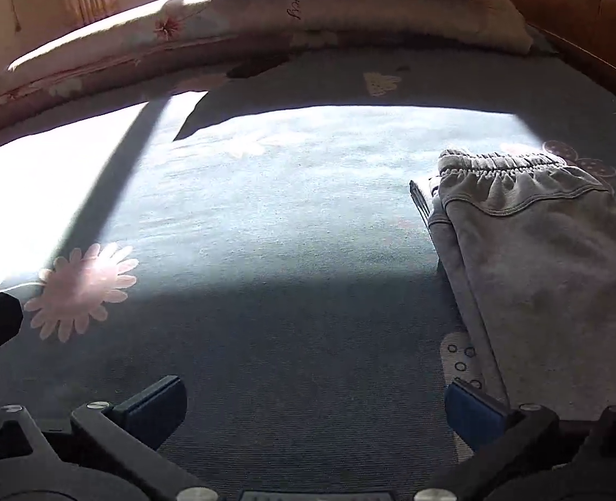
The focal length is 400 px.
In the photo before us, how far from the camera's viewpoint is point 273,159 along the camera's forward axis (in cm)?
49.1

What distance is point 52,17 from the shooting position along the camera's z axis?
198.0 cm

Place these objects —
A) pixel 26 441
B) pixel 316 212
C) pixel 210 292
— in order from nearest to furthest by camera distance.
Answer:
pixel 26 441, pixel 210 292, pixel 316 212

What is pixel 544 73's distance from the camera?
2.287 feet

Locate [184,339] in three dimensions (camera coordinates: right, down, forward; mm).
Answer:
(-97, 68, 301)

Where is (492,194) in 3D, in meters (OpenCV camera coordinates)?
(0.163, -0.052, 0.330)

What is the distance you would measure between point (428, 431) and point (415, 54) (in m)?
0.811

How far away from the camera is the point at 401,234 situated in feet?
1.182

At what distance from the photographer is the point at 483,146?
468mm

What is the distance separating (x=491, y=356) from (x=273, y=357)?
153 mm

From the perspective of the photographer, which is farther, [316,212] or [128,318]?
[316,212]

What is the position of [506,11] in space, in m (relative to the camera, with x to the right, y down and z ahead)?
(0.475, -0.601, 0.776)

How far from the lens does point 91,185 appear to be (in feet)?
1.717

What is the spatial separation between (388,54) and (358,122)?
1.258 feet

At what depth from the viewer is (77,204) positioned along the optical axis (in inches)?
19.32

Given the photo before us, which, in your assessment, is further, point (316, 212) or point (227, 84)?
point (227, 84)

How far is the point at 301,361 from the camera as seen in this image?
0.283 meters

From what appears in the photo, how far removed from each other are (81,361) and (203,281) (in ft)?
0.426

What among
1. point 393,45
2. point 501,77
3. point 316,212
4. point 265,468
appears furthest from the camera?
point 393,45

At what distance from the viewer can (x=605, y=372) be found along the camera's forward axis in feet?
0.666

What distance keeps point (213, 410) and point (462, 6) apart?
3.171 feet

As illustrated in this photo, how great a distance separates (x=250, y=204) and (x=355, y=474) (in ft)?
0.953

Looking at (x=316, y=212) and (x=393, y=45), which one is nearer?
(x=316, y=212)
